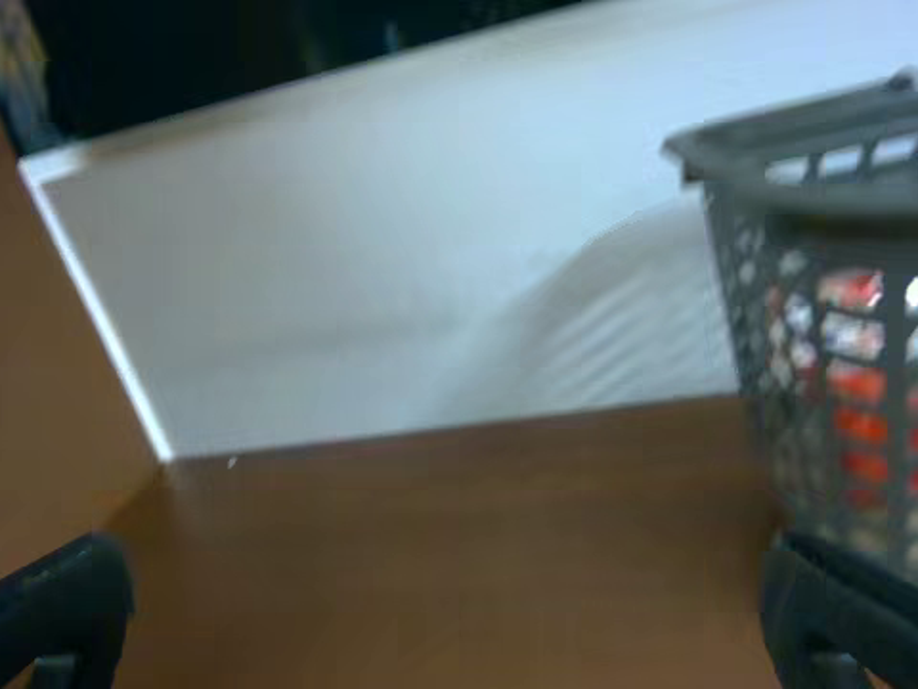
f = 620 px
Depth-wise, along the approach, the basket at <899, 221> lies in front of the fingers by 0.129 metres.
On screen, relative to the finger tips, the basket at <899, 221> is higher.
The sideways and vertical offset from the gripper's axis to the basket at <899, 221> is 0.144 metres right and 0.020 metres up.
